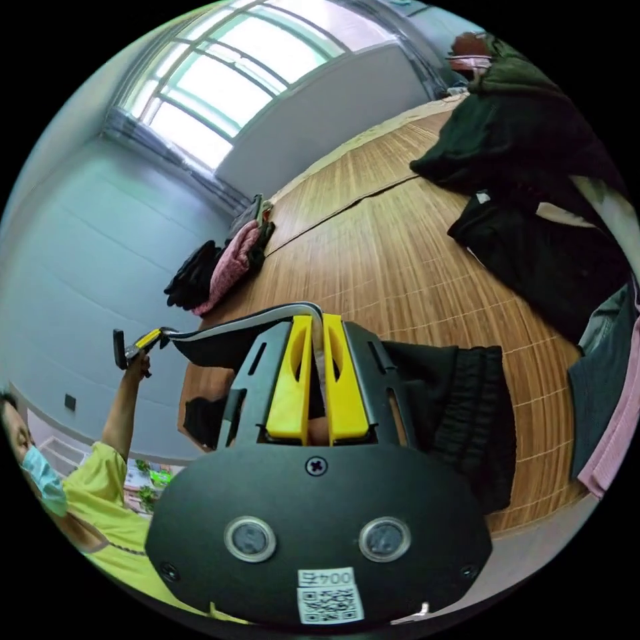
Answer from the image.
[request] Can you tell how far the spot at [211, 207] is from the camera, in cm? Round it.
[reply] 244 centimetres
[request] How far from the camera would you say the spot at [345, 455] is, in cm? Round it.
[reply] 5 centimetres
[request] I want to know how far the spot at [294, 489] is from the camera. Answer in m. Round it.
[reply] 0.04 metres
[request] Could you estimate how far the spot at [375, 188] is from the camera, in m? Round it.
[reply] 0.63 metres
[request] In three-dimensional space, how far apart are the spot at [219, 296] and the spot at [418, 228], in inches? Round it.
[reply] 45 inches
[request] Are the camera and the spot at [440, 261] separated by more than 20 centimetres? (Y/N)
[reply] Y
